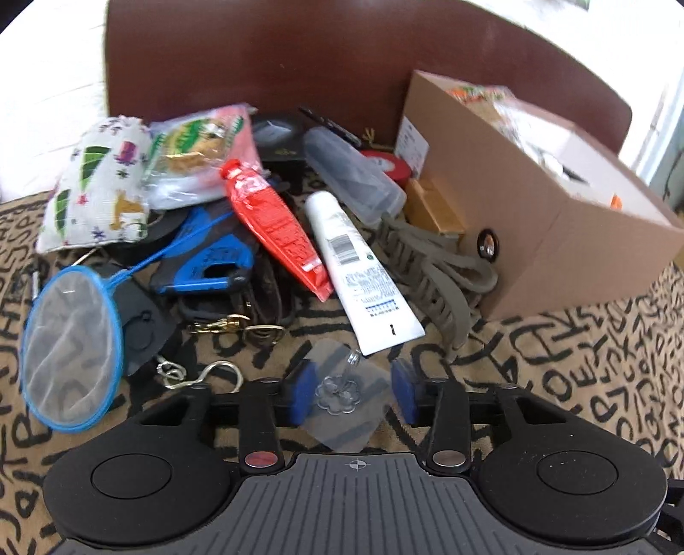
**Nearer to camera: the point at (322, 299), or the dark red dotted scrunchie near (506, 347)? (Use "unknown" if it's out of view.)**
unknown

**At which pixel can you see a cardboard box, and how far away, in millimetres? (Use "unknown" if it's out of view.)**
(535, 201), 168 mm

**Do you think the brown headboard near (299, 56) or the point at (445, 281) is closer to the camera? (Use "unknown" if it's out of view.)**
the point at (445, 281)

